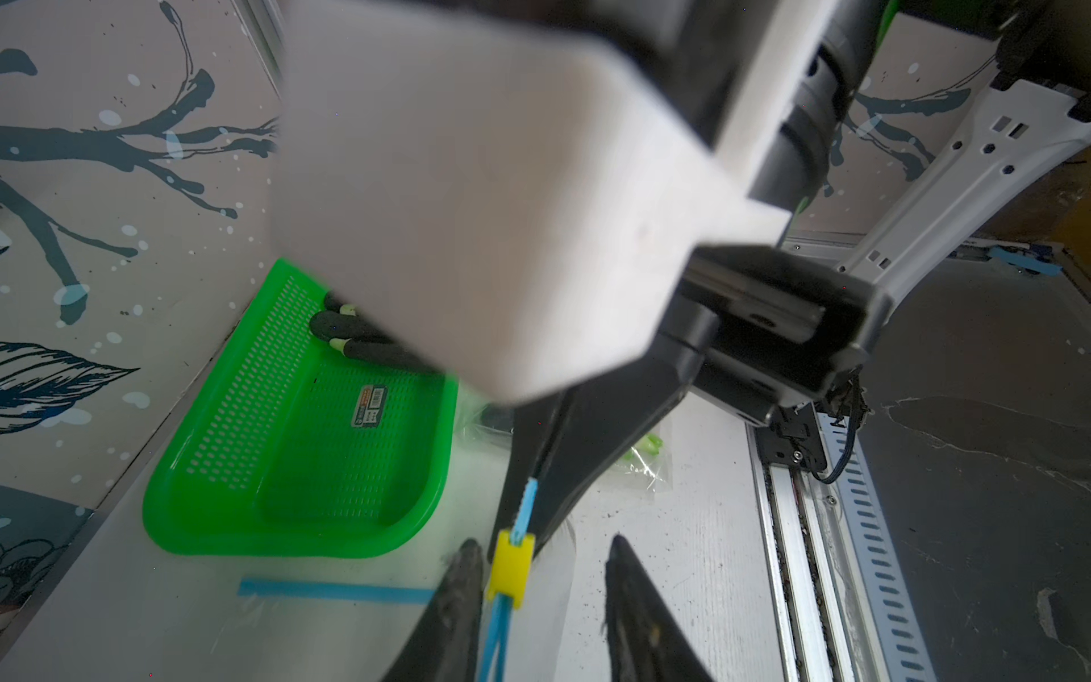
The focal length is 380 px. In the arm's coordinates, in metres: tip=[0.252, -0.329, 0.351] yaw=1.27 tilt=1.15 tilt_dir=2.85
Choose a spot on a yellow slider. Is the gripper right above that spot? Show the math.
Yellow slider: at (511, 568)
Spot straight below the gripper: (543, 550)
Gap right in the picture ≈ -0.007 m
Gap up in the picture ≈ -0.004 m
Picture right, in the arm's axes = (cos(yaw), sin(yaw)) = (cos(1.27), sin(1.27)) = (0.296, 0.955)
Picture up, in the arm's axes = (-sin(yaw), cos(yaw)) = (-0.955, 0.296)
Move = gap right × picture right + gap up × picture up = -0.007 × (0.296, 0.955) + (-0.004) × (-0.955, 0.296) = (0.002, -0.008) m
Goal = tip + move = (0.252, -0.329) + (0.002, -0.008) = (0.254, -0.337) m
Length of the move = √(0.002² + (-0.008)²) = 0.008 m
Lined up (within 0.02 m)? 0.008 < 0.02, so yes
